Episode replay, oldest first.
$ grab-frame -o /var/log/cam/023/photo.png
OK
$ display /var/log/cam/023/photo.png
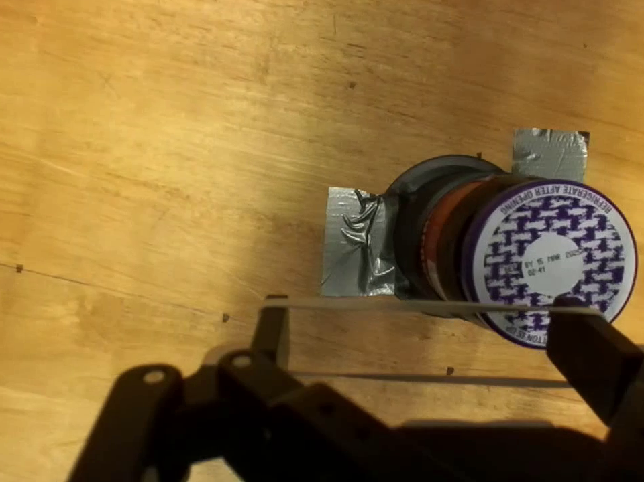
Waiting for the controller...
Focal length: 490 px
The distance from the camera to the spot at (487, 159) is twelve inches.
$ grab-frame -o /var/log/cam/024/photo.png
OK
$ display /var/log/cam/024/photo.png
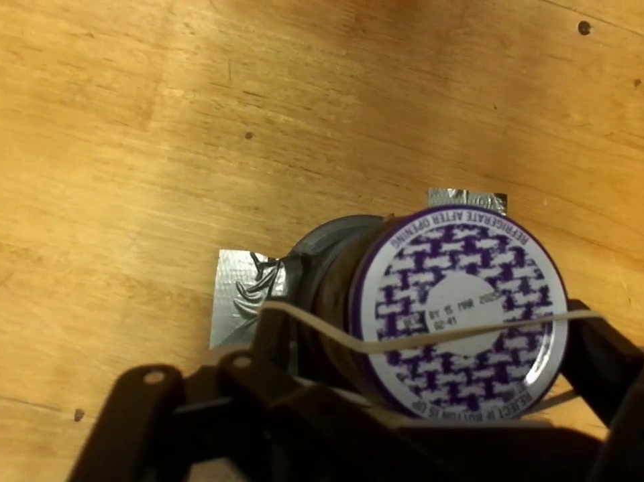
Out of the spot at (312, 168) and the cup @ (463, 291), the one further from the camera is the spot at (312, 168).
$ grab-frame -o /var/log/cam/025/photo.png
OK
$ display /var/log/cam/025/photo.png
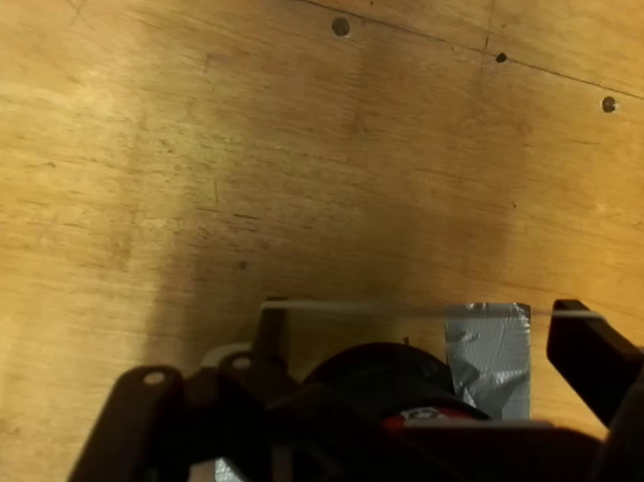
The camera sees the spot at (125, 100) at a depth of nine inches.
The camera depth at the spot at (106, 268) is nine inches.
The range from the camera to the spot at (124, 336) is nine inches.
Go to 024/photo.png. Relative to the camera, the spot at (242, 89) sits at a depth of eleven inches.
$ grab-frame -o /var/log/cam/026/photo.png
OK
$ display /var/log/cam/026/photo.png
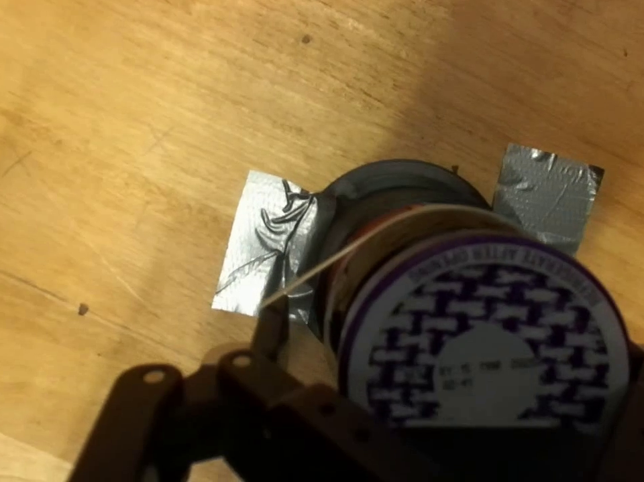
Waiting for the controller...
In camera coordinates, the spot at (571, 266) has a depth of four inches.
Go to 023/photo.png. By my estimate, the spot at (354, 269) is thirteen inches from the camera.
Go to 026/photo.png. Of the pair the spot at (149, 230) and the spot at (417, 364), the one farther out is the spot at (149, 230).
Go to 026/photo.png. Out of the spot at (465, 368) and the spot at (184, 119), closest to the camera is the spot at (465, 368).
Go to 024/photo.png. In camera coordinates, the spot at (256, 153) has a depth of eleven inches.
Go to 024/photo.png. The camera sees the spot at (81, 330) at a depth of ten inches.
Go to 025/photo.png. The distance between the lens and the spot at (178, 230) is nine inches.
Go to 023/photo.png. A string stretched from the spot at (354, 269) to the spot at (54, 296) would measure eight inches.
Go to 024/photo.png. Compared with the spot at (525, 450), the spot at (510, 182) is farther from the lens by eight inches.
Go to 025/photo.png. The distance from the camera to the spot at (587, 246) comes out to eleven inches.
